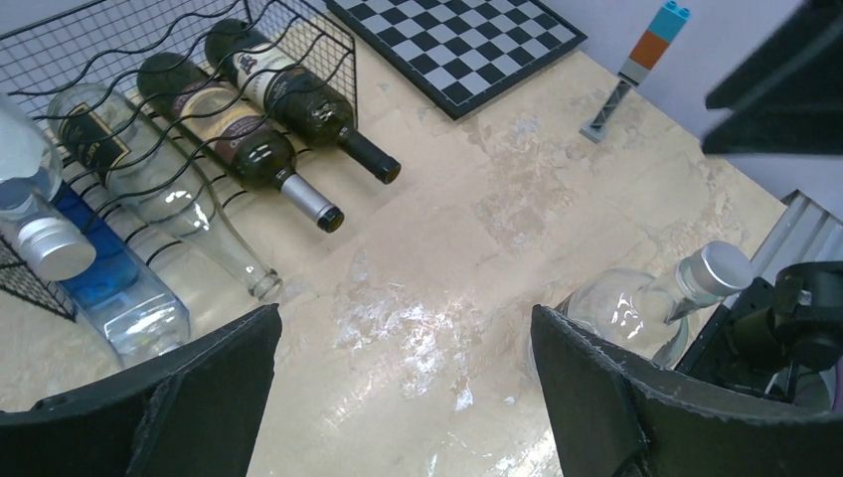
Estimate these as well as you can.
1. Distance-wise, which is closer to the fingertips: the silver cap located at (57, 250) or the wine bottle located at (159, 184)?
the silver cap
